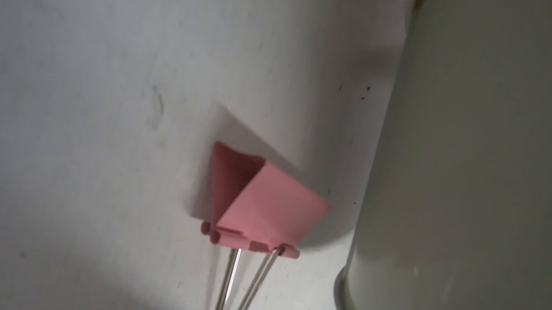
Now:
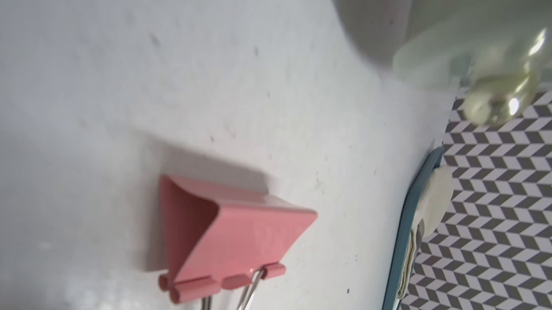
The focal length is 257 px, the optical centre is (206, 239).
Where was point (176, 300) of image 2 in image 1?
moved
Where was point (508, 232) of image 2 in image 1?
out of view
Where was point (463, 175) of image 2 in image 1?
hidden
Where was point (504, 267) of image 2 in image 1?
out of view
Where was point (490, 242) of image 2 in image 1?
out of view
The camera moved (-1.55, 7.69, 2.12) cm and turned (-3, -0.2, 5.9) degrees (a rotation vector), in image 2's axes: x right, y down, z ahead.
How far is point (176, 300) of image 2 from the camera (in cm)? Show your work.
Match in image 1: it moved, so can't triangulate
Depth ≈ 6.3 cm
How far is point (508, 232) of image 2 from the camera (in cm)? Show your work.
Match in image 1: out of view, so can't triangulate
Depth ≈ 54.4 cm
